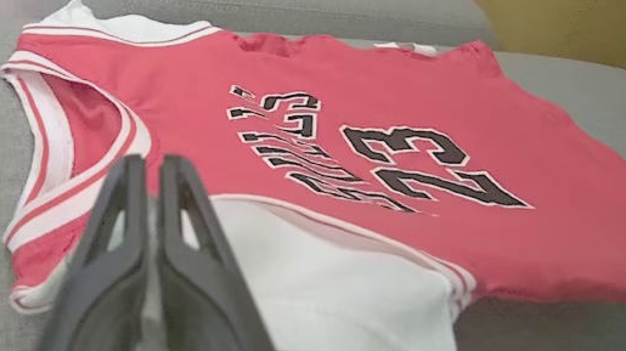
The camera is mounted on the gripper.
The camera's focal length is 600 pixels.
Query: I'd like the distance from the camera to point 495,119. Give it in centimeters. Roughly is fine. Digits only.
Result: 47
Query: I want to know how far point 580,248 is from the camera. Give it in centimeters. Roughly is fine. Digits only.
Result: 30
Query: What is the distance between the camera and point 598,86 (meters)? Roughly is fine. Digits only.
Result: 0.65
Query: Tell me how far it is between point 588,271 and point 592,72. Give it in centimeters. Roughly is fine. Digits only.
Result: 48
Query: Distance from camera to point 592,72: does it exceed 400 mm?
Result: Yes.
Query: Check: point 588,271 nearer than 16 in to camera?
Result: Yes.
